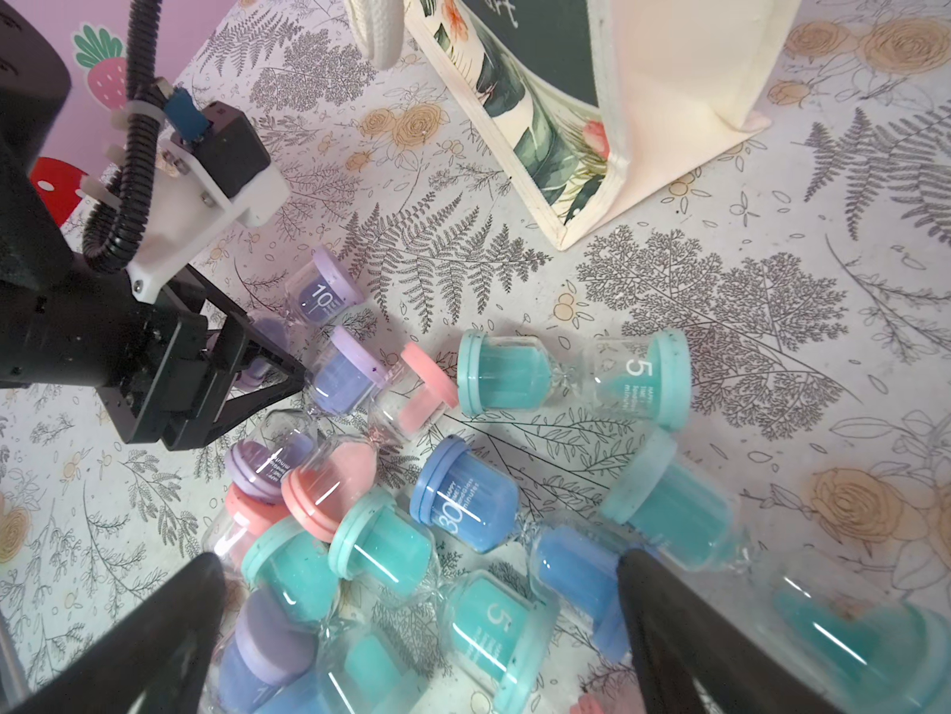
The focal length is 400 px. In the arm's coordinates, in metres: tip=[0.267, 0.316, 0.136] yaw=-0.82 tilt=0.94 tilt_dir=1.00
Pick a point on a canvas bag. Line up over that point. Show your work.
Canvas bag: at (605, 95)
Where the gripper would land: (498, 565)
Error right in the image ≈ 0.073 m
Error up in the image ≈ 0.172 m
Image right, in the arm's axes = (cos(yaw), sin(yaw)) = (cos(-0.82), sin(-0.82)) = (0.682, -0.731)
Image up, in the arm's axes = (-sin(yaw), cos(yaw)) = (0.731, 0.682)
Move = error right * image right + error up * image up = 0.073 * (0.682, -0.731) + 0.172 * (0.731, 0.682) = (0.176, 0.064) m
New position = tip + move = (0.267, 0.316) + (0.176, 0.064) = (0.443, 0.380) m
Distance to move = sqrt(0.176^2 + 0.064^2) = 0.187 m
Lined up before the move (within 0.02 m)? 0.187 >= 0.02, so no
